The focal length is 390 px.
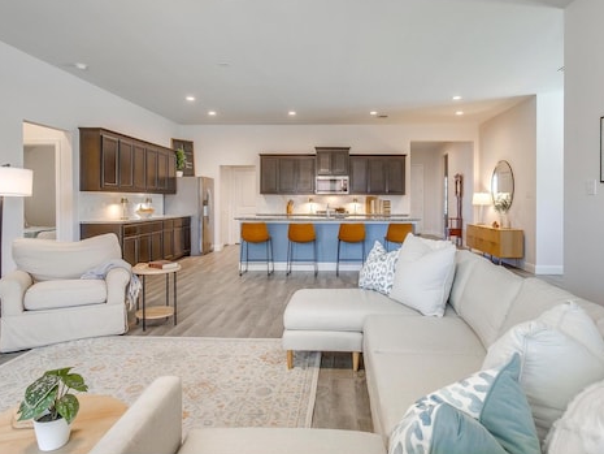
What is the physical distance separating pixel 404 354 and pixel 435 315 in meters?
0.67

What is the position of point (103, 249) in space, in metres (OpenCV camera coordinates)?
(-1.84, 0.20, 3.76)

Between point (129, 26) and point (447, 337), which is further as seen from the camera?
point (129, 26)

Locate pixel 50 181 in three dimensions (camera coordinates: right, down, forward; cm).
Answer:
(-506, -94, 814)

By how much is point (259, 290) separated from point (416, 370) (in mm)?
3645

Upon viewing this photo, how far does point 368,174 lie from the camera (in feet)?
27.5

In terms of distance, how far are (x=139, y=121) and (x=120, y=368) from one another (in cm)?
554

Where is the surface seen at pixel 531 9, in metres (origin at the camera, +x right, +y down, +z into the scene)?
(2.06, -1.94, 3.21)

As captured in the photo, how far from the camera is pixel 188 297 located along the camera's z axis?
193 inches

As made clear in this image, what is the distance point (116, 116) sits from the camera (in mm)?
6557

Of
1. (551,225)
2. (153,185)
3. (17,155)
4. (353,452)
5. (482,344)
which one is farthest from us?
(153,185)

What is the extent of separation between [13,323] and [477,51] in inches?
202

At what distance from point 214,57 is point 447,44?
268 cm

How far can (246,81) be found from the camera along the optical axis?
5.48m

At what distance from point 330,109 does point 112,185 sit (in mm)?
3930

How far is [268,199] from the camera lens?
8.95 meters

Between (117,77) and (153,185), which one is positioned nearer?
(117,77)

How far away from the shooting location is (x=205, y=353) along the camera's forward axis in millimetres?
3169

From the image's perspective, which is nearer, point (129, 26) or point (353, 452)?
point (353, 452)

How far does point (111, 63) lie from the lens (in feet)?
16.0

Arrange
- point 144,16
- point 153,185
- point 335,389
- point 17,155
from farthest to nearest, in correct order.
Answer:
point 153,185 → point 17,155 → point 144,16 → point 335,389

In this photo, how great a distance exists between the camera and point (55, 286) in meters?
3.39

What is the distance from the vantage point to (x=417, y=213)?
12056 mm
